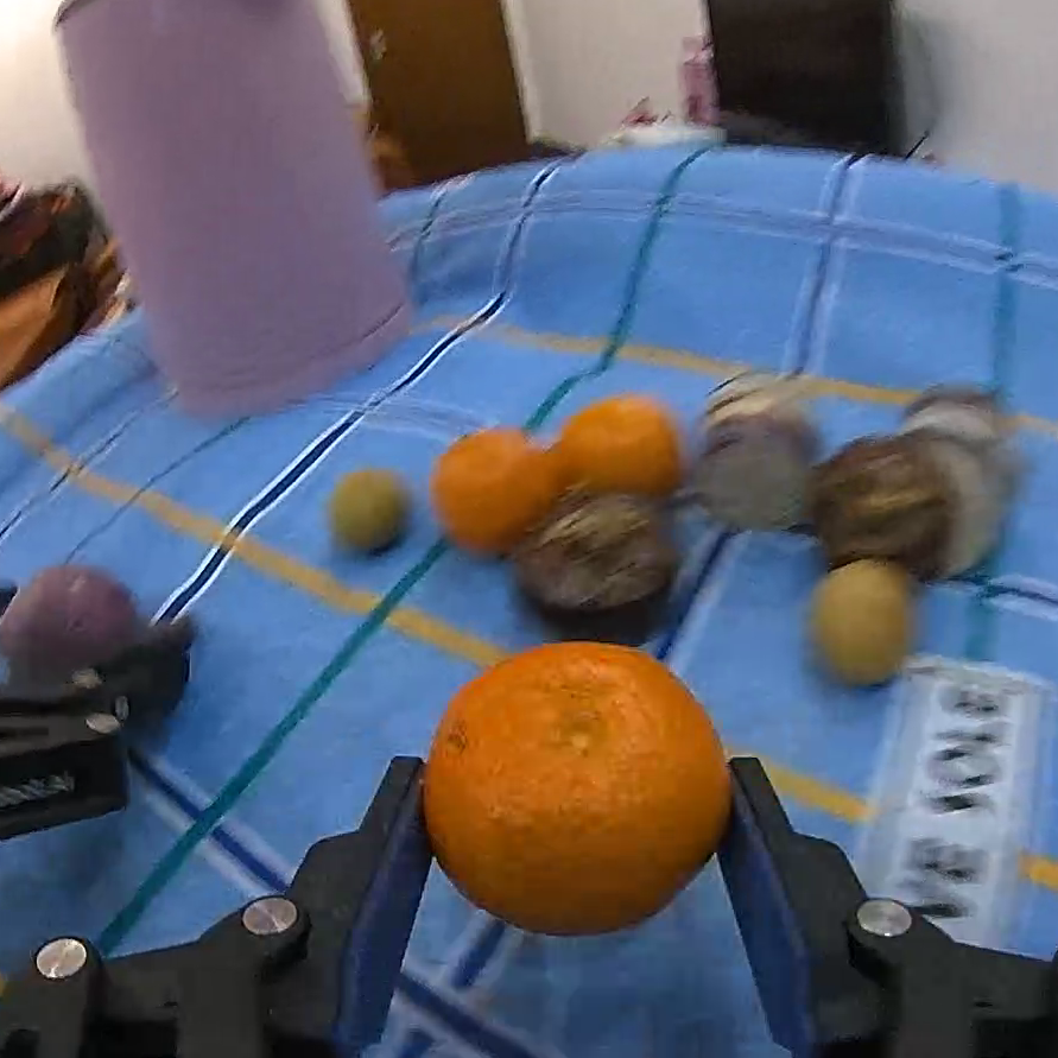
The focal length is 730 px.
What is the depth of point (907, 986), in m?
0.061
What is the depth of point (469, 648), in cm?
19.1
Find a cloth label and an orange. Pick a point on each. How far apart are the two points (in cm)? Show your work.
Cloth label: at (967, 804), depth ~ 13.5 cm
Orange: at (577, 786), depth ~ 9.4 cm
Offset across the image ~ 8.6 cm
Depth offset = 13.5 - 9.4 = 4.1 cm
Total distance = sqrt(offset across the image**2 + depth offset**2) = sqrt(8.6**2 + 4.1**2) = 9.5 cm
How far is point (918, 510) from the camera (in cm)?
16.4
